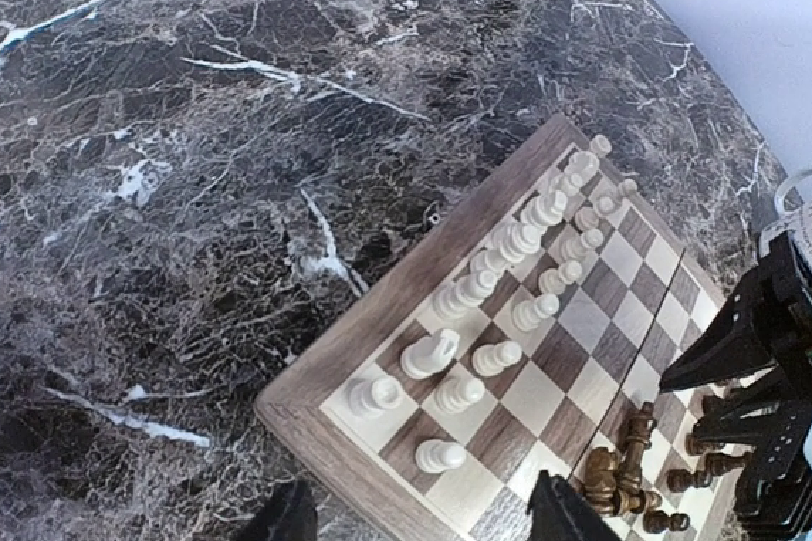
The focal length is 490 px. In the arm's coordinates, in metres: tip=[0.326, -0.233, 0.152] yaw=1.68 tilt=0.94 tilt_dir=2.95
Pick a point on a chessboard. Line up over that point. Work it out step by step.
Chessboard: pixel (643, 300)
Going straight down, the gripper lands at: (322, 485)
Offset right in the image ≈ 0.205 m
Offset up in the image ≈ 0.104 m
Image right, in the arm's axes = (cos(yaw), sin(yaw)) = (cos(1.68), sin(1.68)) = (-0.109, 0.994)
Image up, in the arm's axes = (-sin(yaw), cos(yaw)) = (-0.994, -0.109)
Move = offset right × image right + offset up × image up = 0.205 × (-0.109, 0.994) + 0.104 × (-0.994, -0.109) = (-0.126, 0.192) m
Goal = tip + move = (0.326, -0.233) + (-0.126, 0.192) = (0.200, -0.041) m
Distance to move = √((-0.126)² + 0.192²) = 0.230 m
Lined up before moving (within 0.02 m)? 0.230 ≥ 0.02, so no
